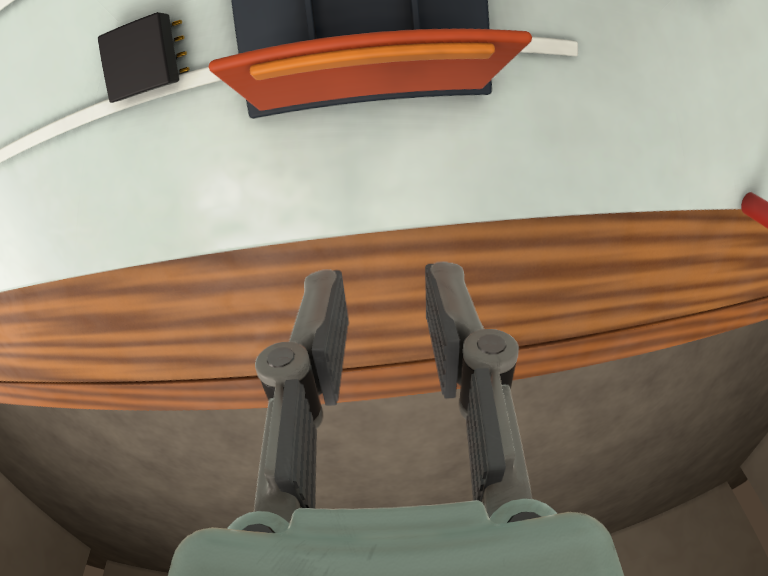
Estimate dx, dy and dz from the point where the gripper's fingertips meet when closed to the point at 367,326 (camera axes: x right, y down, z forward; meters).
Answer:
(-0.017, 0.027, 0.241)

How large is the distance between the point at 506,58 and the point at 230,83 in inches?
4.97

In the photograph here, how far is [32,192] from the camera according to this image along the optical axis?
24.3 cm

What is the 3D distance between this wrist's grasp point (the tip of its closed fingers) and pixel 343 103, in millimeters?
159

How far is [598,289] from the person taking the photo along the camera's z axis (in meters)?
0.375

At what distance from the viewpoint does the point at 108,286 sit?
1.088 feet

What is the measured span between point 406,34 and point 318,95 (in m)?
0.079

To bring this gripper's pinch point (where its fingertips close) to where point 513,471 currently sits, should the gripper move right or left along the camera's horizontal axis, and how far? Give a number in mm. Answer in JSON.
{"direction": "right", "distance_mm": 27}

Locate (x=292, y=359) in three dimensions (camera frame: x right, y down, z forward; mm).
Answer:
(-24, 19, 101)

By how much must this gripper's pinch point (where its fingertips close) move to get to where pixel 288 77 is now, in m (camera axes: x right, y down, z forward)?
(-0.044, -0.106, 0.023)

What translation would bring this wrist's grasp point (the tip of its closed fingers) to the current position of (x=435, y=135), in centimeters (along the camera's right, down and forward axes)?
(3.5, -11.6, 12.2)

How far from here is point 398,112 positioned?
24.8 cm

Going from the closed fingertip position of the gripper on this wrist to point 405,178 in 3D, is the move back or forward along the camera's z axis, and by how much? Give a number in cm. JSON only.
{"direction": "forward", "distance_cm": 13.8}

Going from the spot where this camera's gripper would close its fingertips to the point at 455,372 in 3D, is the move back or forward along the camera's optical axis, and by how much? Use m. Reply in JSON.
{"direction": "back", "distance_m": 0.025}

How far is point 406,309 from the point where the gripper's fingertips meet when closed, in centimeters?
23.5

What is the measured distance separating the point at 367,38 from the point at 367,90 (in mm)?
68

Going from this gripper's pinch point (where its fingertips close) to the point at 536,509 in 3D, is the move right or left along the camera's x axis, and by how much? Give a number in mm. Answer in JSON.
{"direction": "right", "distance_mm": 27}

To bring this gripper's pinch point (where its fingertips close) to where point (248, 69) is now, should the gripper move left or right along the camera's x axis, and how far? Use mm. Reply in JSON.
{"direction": "left", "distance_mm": 57}

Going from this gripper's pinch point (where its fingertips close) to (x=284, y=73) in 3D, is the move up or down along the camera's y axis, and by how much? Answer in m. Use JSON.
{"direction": "up", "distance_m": 0.097}

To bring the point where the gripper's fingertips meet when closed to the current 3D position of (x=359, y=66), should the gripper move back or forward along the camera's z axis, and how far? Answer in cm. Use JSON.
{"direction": "forward", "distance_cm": 2.2}
